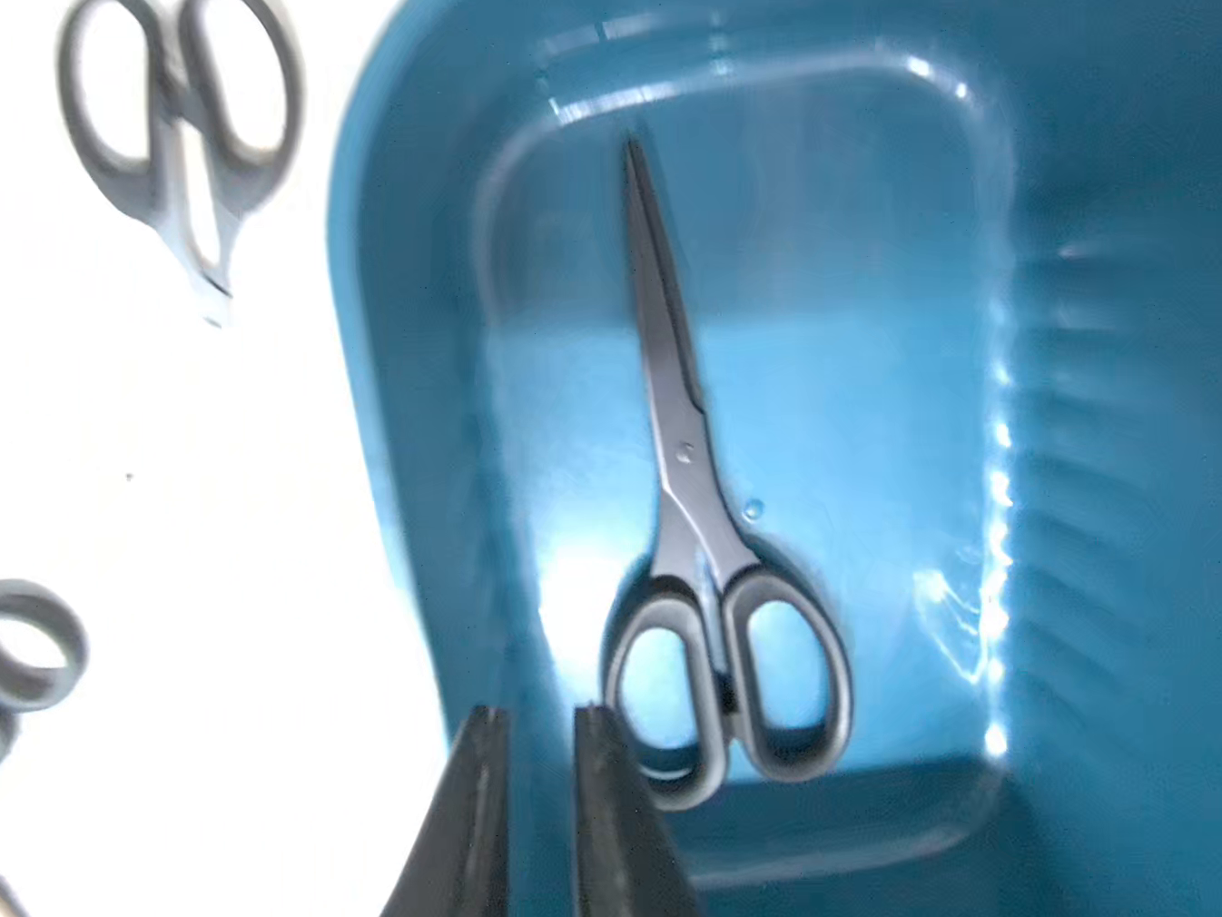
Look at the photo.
<question>Is the black-handled scissors near (138,182) more than 4 centimetres in width? Write 1 for yes and 0 for no.</question>
<answer>1</answer>
<question>How far from the camera would you say the black-handled scissors near (138,182) is?</question>
<answer>16.0 centimetres</answer>
